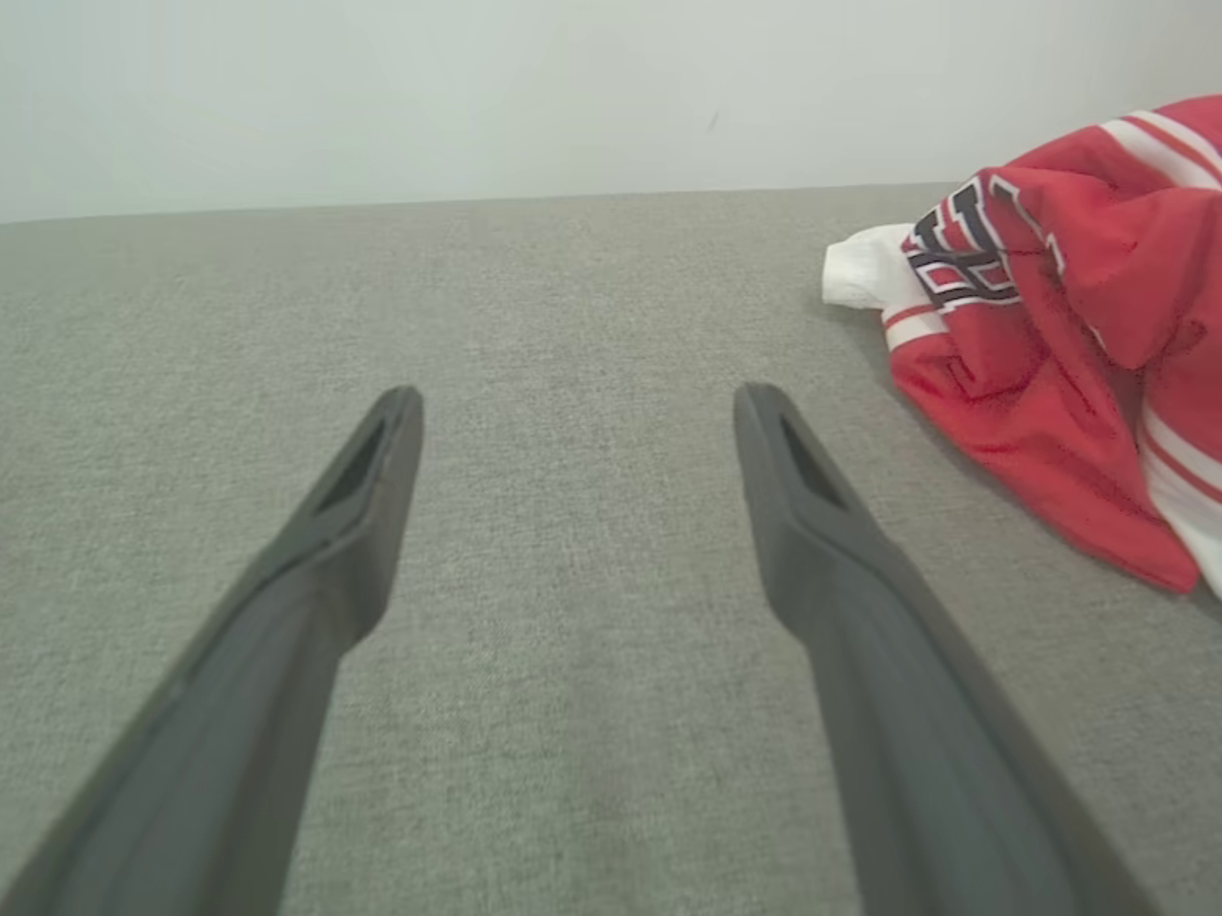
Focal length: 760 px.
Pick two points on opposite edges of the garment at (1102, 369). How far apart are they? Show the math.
Real span ≈ 14.6 cm
Opposite edges: (1052, 142), (1150, 584)
Span in the image = √((1150 - 1052)² + (584 - 142)²) = 453 px
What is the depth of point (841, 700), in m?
0.074
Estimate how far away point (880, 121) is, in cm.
66.3
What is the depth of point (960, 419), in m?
0.261
